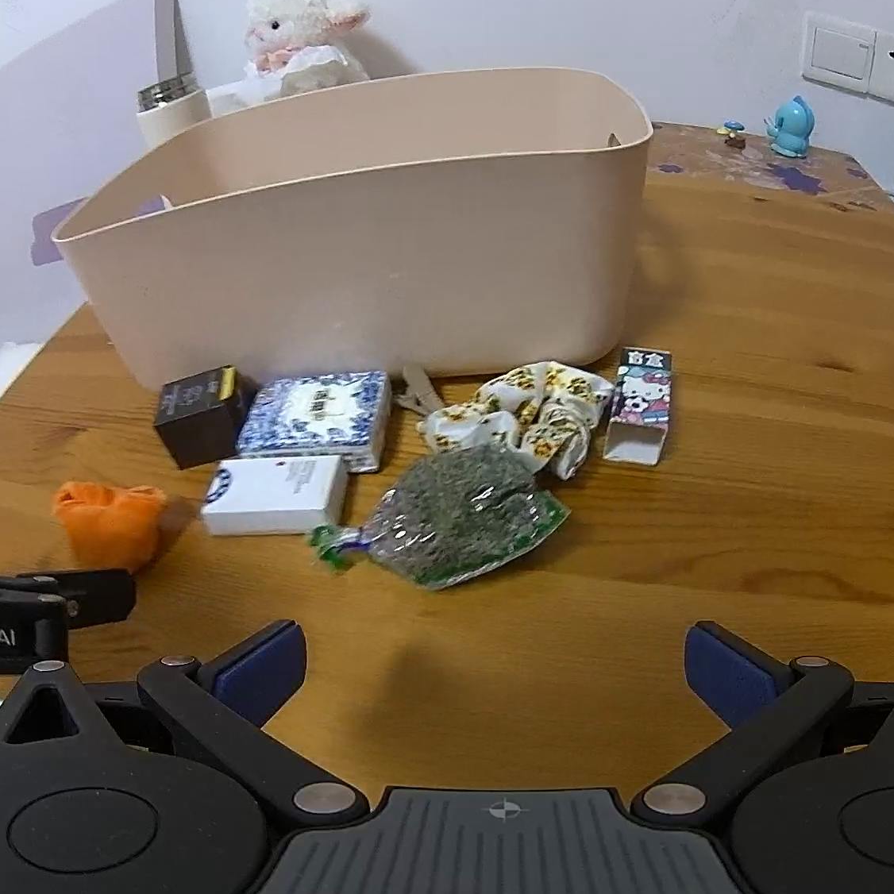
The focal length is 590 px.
Hooking the Hello Kitty box at column 641, row 395 and towing it leftward across the picture would take it which way, toward the centre or away from the centre?
toward the centre
Someone directly behind the camera, looking where it looks, wants to face the blue figurine. Should they turn right or left?
right
